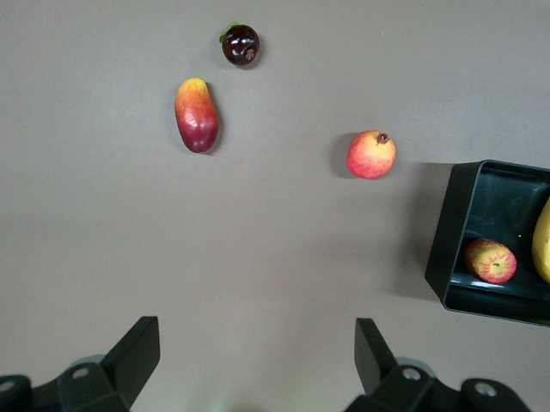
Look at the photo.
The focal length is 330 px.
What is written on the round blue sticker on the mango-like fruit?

There's no blue sticker on it.

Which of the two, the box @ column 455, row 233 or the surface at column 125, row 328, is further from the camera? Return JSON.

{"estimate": "surface at column 125, row 328"}

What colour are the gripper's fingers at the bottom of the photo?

Black

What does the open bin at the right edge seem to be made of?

It seems to be made of smooth, slightly shiny plastic.

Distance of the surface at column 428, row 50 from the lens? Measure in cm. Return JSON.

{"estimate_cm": 55.2}

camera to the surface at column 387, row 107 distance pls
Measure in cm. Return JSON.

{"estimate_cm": 57.2}

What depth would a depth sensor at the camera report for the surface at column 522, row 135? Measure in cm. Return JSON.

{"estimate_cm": 57.0}

